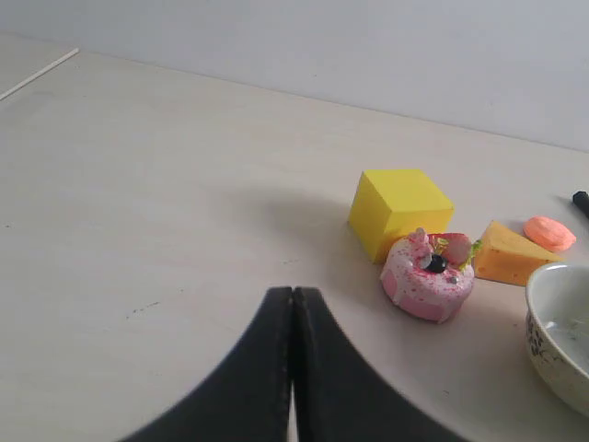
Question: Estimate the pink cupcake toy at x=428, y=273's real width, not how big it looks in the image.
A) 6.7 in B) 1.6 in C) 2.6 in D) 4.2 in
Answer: C

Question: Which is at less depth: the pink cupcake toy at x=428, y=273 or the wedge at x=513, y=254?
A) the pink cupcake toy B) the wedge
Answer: A

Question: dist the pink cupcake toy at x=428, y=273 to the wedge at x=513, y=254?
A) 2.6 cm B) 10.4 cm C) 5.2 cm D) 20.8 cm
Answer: B

